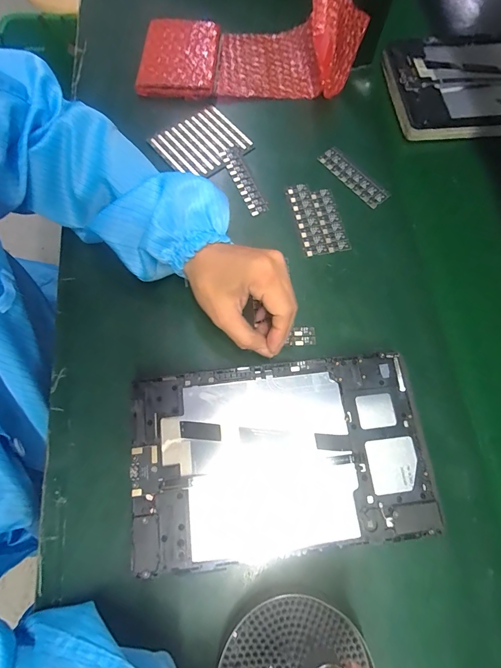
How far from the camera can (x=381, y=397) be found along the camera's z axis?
11.47 inches

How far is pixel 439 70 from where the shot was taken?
16.73 inches

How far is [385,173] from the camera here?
401 mm

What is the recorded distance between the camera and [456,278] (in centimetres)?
36.1

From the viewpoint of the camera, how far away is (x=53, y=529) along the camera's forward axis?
27.4cm

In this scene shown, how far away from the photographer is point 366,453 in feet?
0.905

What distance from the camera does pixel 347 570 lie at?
0.270m

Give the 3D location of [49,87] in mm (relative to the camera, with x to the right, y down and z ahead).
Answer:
(-174, -214, 287)

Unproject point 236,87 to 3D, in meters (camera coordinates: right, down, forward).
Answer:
(-0.018, -0.317, 0.425)

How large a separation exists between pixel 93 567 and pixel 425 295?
15.70 inches

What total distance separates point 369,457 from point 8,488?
292mm

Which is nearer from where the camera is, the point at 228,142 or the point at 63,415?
the point at 63,415

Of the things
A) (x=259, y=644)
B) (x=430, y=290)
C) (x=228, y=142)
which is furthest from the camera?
(x=228, y=142)

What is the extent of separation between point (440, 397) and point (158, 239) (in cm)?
29.9

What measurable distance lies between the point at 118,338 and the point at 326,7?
418 millimetres

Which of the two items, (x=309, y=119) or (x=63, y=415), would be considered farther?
(x=309, y=119)

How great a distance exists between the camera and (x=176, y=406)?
28.2 cm

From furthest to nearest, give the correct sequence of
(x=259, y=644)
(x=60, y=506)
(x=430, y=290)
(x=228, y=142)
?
(x=228, y=142) > (x=430, y=290) > (x=60, y=506) > (x=259, y=644)

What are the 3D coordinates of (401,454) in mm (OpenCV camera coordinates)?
(126, 101, 278)

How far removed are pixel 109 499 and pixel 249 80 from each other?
1.666 feet

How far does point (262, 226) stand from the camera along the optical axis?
37.1 centimetres

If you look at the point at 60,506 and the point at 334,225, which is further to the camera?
the point at 334,225

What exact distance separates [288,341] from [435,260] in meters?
0.196
